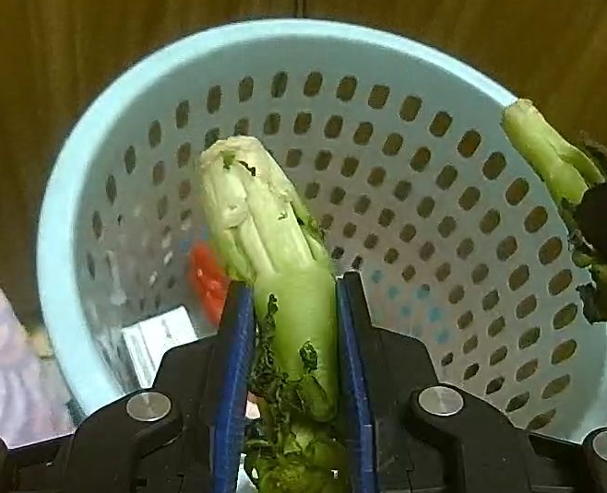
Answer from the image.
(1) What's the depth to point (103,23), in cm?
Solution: 46.5cm
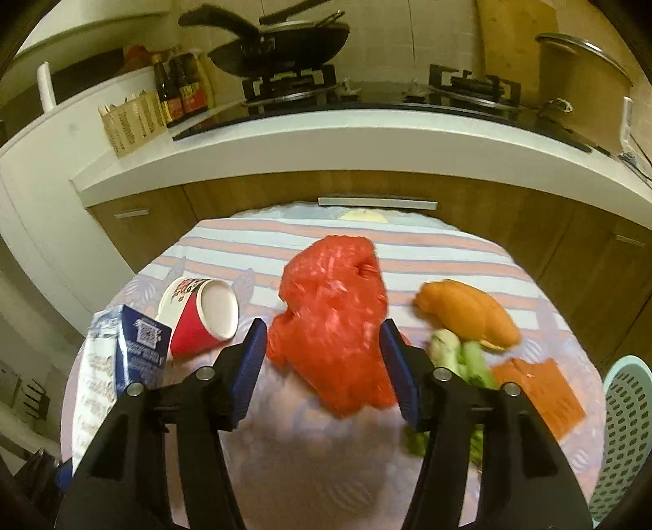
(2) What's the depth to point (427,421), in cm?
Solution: 6.1cm
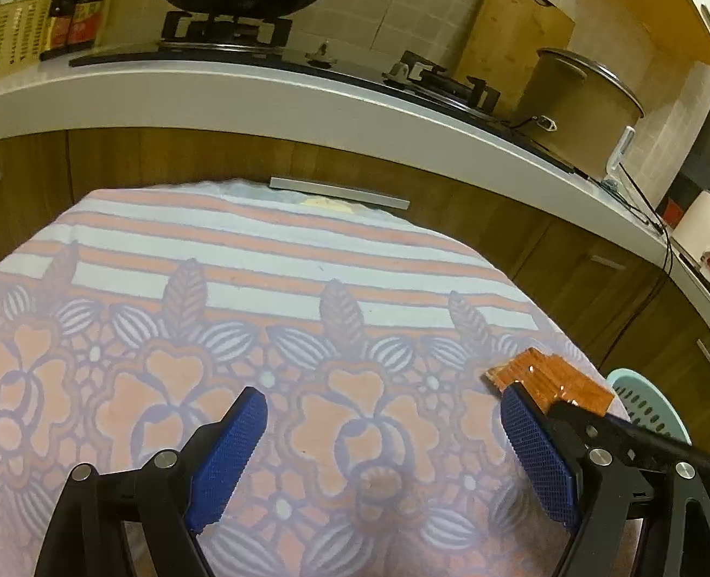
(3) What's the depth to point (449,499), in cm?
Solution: 14.2cm
